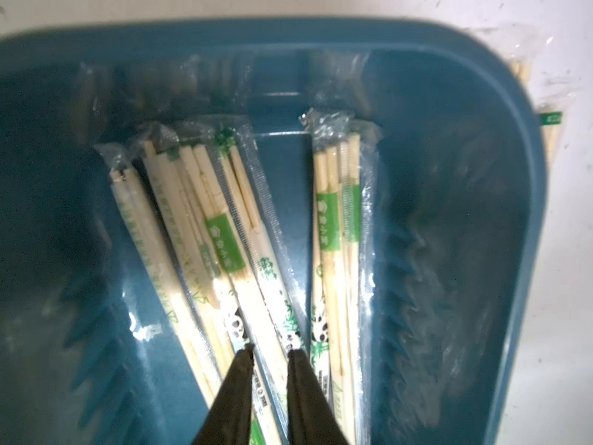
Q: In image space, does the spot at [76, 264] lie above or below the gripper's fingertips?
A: Above.
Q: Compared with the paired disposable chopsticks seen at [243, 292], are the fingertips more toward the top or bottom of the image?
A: Bottom.
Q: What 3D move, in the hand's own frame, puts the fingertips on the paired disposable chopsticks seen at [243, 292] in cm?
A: 1.4 cm left, 0.1 cm up and 3.5 cm forward.
